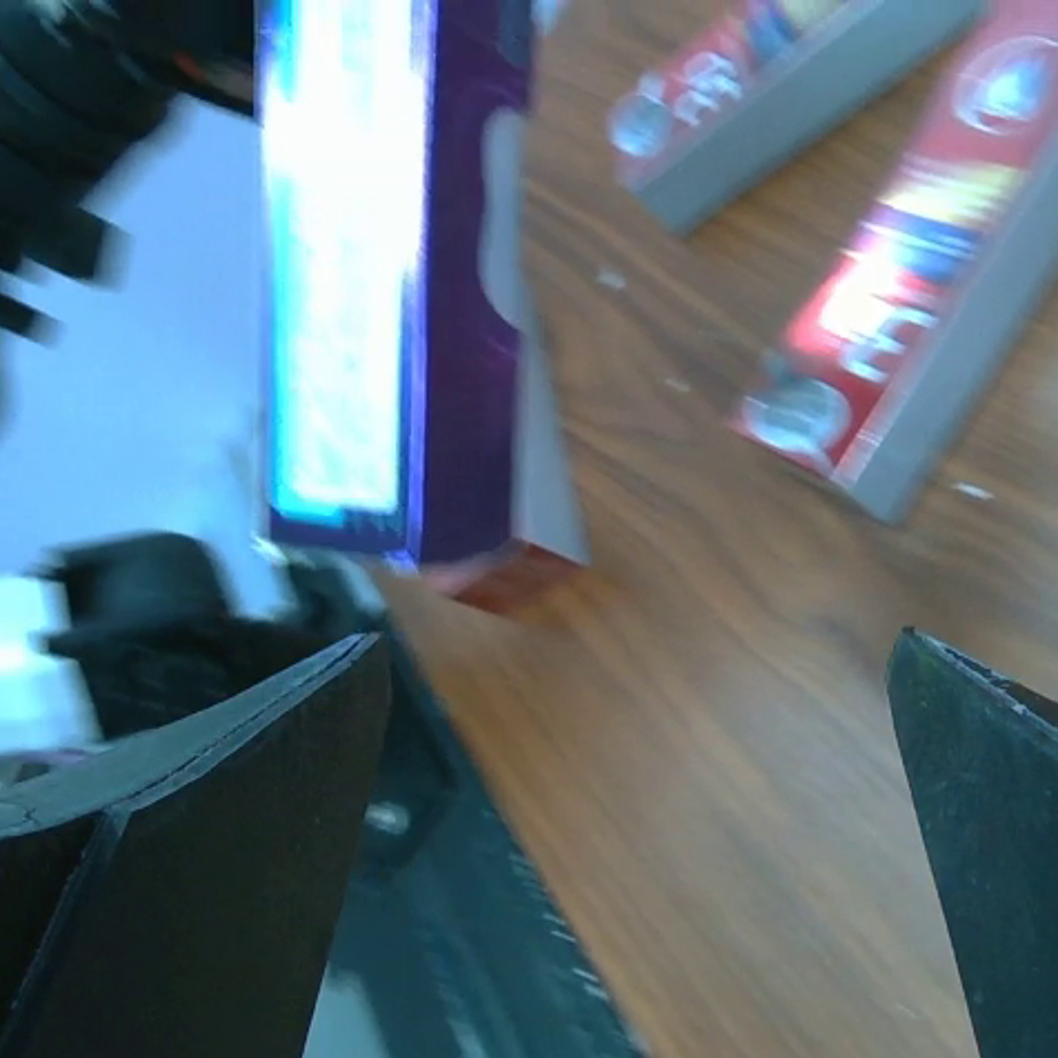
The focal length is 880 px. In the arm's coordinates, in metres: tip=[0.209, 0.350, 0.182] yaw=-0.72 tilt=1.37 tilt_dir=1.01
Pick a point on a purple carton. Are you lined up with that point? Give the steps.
Purple carton: pixel (412, 456)
Going straight down, the gripper lands at: (975, 784)
Error right in the picture ≈ -0.044 m
Error up in the picture ≈ 0.046 m
Picture right, in the arm's axes = (cos(yaw), sin(yaw)) = (cos(-0.72), sin(-0.72)) = (0.752, -0.659)
Picture up, in the arm's axes = (-sin(yaw), cos(yaw)) = (0.659, 0.752)
Move = error right × picture right + error up × picture up = -0.044 × (0.752, -0.659) + 0.046 × (0.659, 0.752) = (-0.003, 0.064) m
Target = tip + move = (0.209, 0.350) + (-0.003, 0.064) = (0.206, 0.414) m
Distance to move = √((-0.003)² + 0.064²) = 0.064 m
Lined up (within 0.02 m)? 0.064 ≥ 0.02, so no
